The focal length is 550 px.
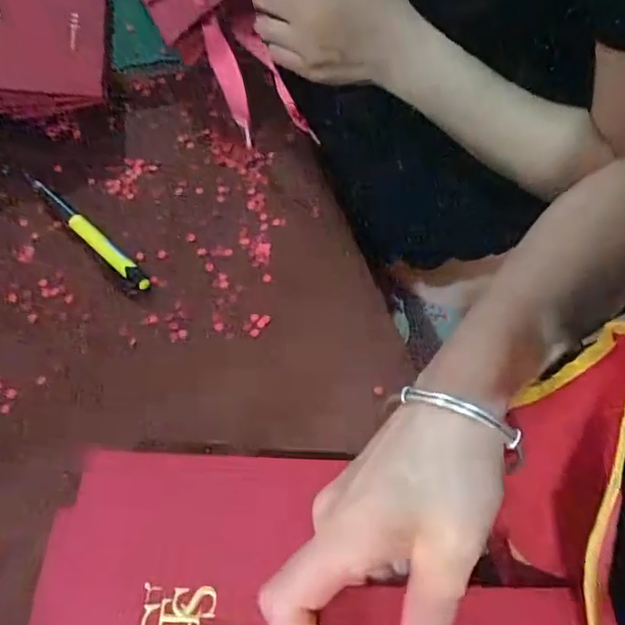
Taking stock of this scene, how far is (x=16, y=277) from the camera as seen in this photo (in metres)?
0.351

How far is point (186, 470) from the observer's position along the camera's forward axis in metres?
0.261

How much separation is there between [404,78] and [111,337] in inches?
10.83

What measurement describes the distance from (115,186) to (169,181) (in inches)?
1.49

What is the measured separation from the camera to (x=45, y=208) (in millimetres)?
374

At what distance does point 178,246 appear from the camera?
363 mm

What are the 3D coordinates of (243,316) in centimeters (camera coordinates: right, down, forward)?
(-4.2, 0.3, 34.0)

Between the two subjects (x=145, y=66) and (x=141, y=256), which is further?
(x=145, y=66)

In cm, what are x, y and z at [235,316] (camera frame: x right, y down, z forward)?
(-4.7, 0.3, 34.0)

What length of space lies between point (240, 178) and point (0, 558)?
0.267 m

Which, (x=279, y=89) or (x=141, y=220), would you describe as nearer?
(x=141, y=220)

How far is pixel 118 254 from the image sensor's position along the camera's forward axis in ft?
1.155

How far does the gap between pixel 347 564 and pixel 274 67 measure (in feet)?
1.142

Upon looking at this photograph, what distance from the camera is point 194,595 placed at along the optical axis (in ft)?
0.771

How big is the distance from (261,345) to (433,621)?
0.577ft

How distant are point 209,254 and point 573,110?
0.285 metres

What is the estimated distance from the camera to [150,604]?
231mm

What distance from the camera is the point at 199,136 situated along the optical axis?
411mm

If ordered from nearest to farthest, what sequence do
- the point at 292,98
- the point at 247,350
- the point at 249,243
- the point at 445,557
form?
the point at 445,557 → the point at 247,350 → the point at 249,243 → the point at 292,98

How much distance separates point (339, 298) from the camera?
34.3 cm

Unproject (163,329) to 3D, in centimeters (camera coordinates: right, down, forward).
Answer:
(-9.0, 1.1, 33.5)

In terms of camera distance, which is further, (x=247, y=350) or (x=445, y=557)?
(x=247, y=350)

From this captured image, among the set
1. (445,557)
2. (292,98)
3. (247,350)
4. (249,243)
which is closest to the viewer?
(445,557)
